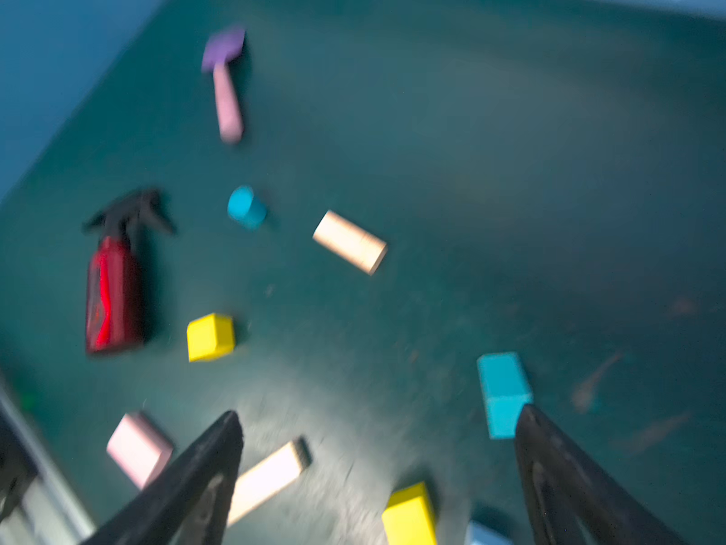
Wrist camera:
<question>Does moving the red spray bottle seen at x=115, y=309 a short way to the right in the image take it farther from the pale-blue cube seen at x=506, y=387?</question>
<answer>No.</answer>
<question>Someone sees this photo reflected in a mirror. Which half, left or right, should they look at to find the red spray bottle seen at x=115, y=309?</question>
<answer>Right.</answer>
